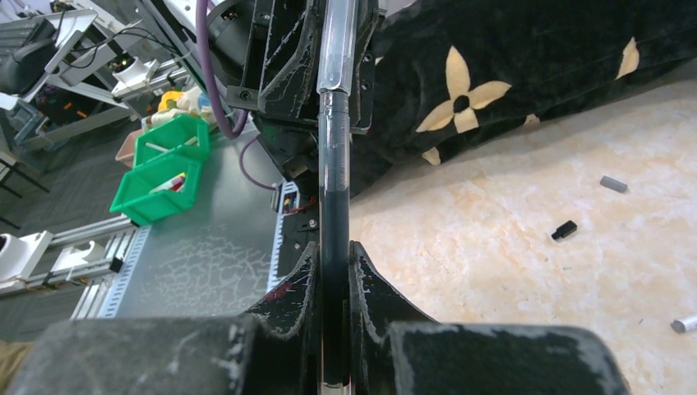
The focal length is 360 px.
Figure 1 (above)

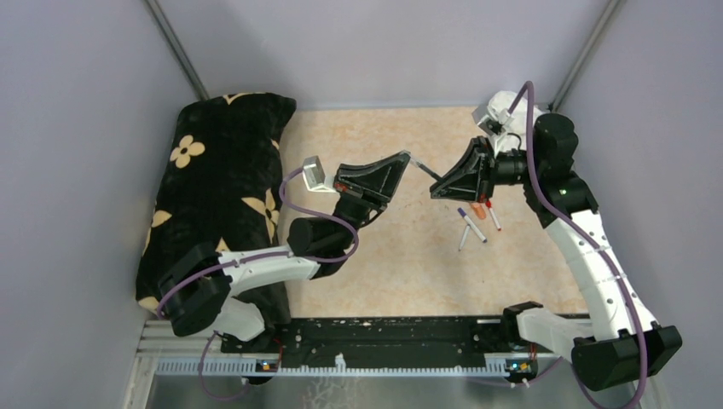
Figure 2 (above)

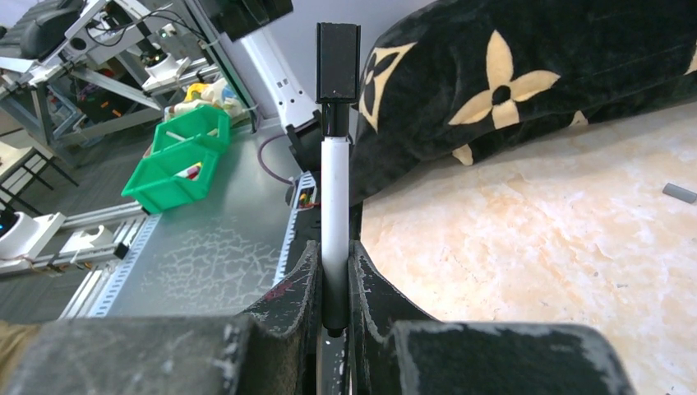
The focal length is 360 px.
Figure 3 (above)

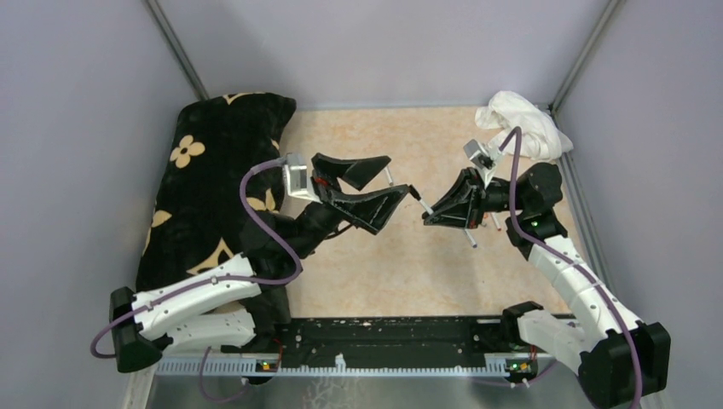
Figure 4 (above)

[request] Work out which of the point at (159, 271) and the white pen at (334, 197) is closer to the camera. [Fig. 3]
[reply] the white pen at (334, 197)
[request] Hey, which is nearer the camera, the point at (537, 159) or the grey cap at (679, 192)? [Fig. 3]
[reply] the grey cap at (679, 192)
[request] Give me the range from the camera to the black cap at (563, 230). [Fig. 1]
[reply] roughly 48.0 cm
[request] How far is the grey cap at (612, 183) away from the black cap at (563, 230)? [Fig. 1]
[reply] roughly 10.5 cm
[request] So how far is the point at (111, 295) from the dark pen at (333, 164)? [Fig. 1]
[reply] roughly 80.9 cm
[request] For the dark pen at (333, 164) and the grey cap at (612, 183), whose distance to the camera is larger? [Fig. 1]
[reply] the grey cap
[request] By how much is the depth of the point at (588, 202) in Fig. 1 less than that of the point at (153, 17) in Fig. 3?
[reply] 21.5 cm
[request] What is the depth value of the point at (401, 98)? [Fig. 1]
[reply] roughly 55.1 cm
